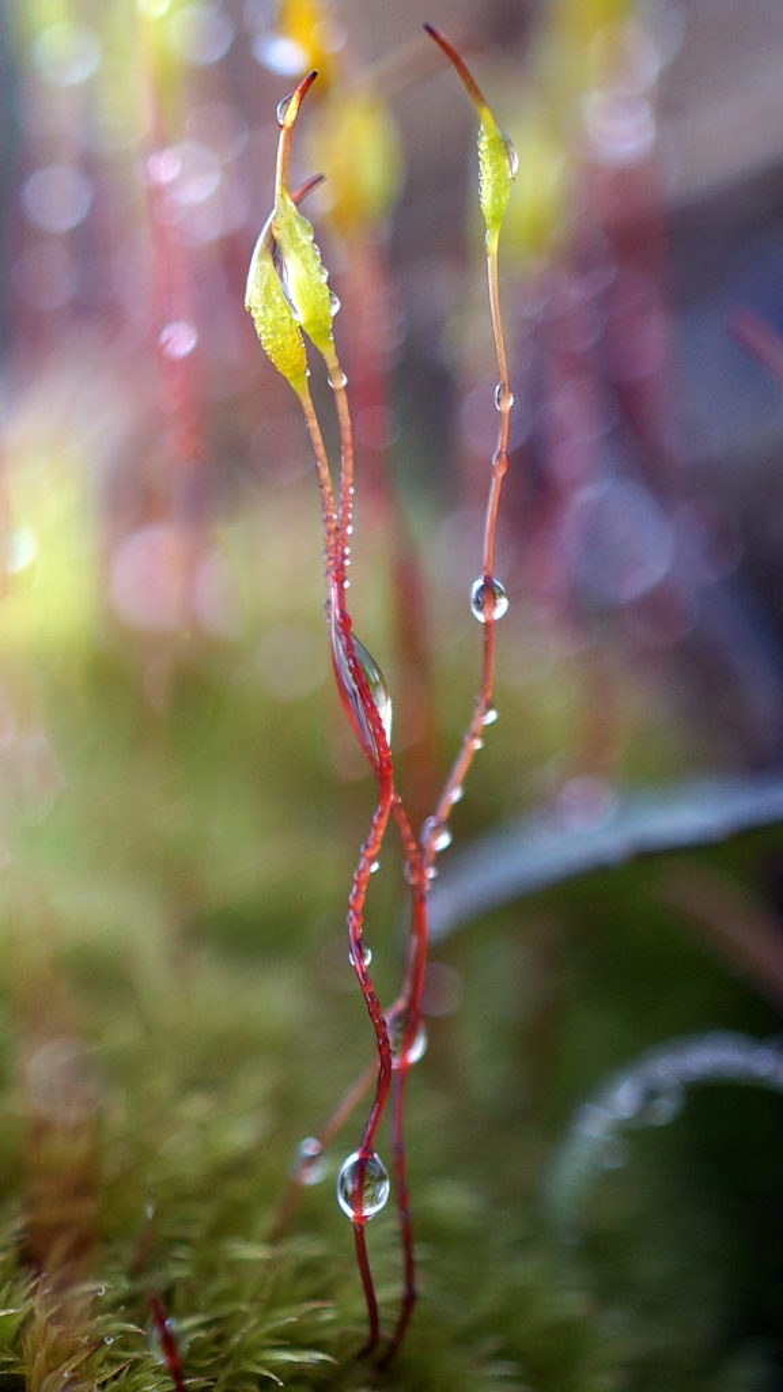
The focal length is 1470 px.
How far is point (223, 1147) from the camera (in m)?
0.035
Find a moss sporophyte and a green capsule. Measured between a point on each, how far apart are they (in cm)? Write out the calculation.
Moss sporophyte: pixel (362, 679), depth ≈ 2.7 cm
Green capsule: pixel (275, 316), depth ≈ 2.6 cm
Gap across the image ≈ 0.7 cm
Depth gap = 2.7 - 2.6 = 0.1 cm
Straight-line distance = √(gap across the image² + depth gap²) = √(0.7² + 0.1²) = 0.7 cm
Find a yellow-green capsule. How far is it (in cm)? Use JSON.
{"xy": [487, 147], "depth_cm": 2.6}
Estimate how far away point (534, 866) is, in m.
0.037
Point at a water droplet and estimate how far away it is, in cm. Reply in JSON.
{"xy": [354, 692], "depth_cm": 2.7}
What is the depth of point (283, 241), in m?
0.026
